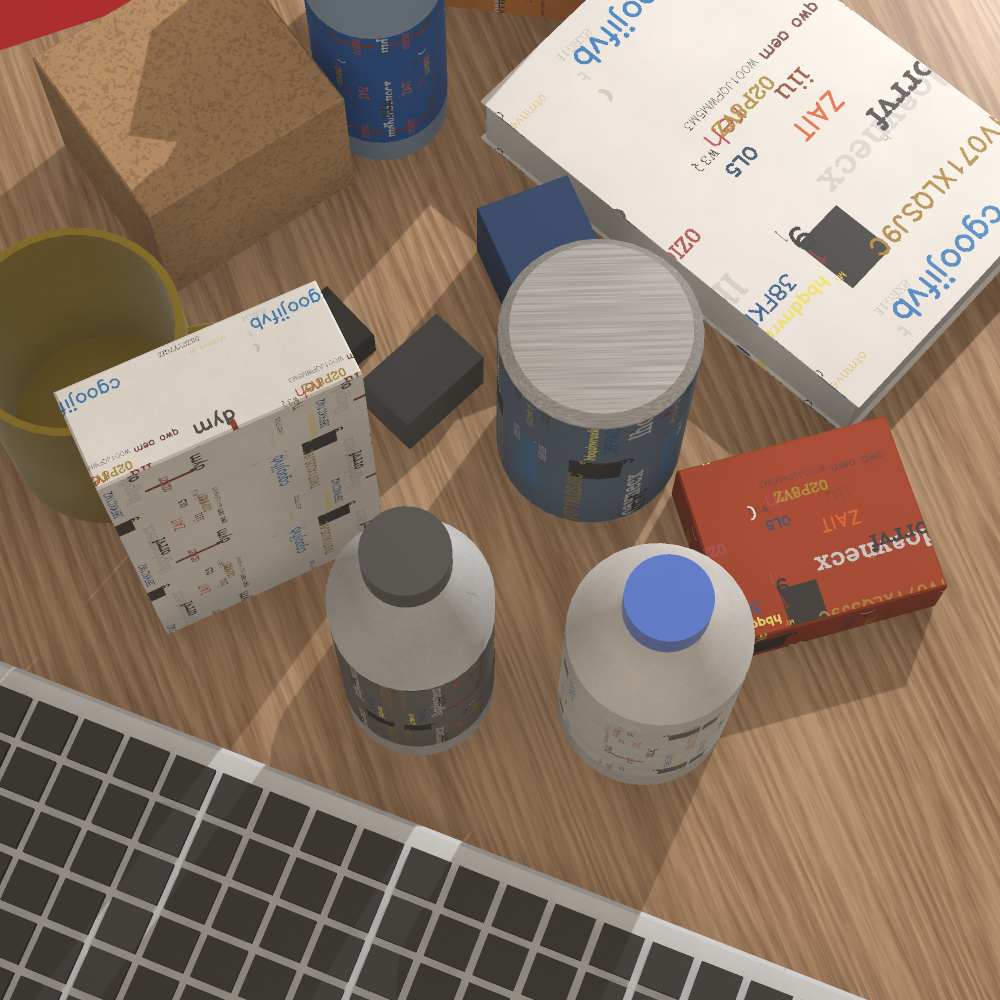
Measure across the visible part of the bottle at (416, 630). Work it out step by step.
Actual size ≈ 5.5 cm
Edge pixels: (330, 630), (494, 630)
Size in pixels = 494 − 330 = 164 px
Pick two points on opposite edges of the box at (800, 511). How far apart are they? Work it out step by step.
Actual size ≈ 7.6 cm
Edge pixels: (782, 443), (834, 632)
Size in pixels = √((834 − 782)² + (632 − 443)²) = 196 px
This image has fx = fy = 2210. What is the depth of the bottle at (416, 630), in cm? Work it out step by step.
Distance = focal length × actual size / size in pixels = 2210 × 5.5 / 164 = 74.1 cm
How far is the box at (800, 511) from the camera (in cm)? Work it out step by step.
Distance = focal length × actual size / size in pixels = 2210 × 7.6 / 196 = 85.7 cm
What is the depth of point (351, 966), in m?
0.800
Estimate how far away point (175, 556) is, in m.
0.787
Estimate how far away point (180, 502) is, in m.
0.745
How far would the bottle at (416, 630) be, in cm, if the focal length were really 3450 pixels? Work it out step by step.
Distance = focal length × actual size / size in pixels = 3450 × 5.5 / 164 = 115.7 cm
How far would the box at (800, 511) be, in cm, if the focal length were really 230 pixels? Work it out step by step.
Distance = focal length × actual size / size in pixels = 230 × 7.6 / 196 = 8.9 cm
